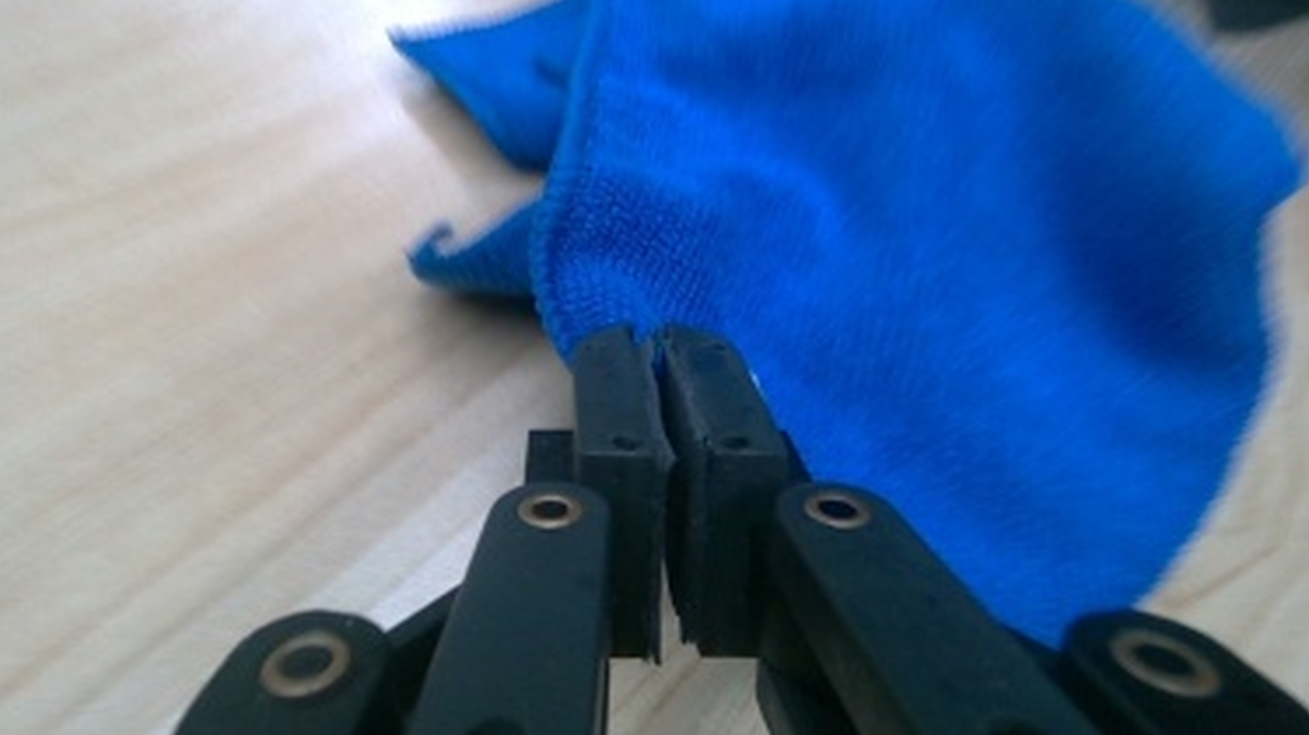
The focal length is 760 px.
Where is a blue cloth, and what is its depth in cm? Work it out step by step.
Pixel: (918, 173)
Opposite edges: (551, 4), (1247, 415)
Span in pixels = sqrt((1247 - 551)^2 + (415 - 4)^2) = 808 px
Real span ≈ 18.0 cm
Depth = focal length * real span / span in pixels = 760 * 18.0 / 808 = 16.9 cm
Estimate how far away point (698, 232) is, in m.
0.142
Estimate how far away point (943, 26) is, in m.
0.159
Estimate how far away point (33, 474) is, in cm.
14.1
